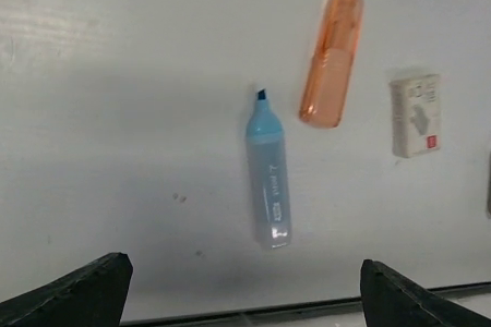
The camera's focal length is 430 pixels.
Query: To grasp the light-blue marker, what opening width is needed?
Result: 2.3 cm
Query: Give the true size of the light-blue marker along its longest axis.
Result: 10.6 cm
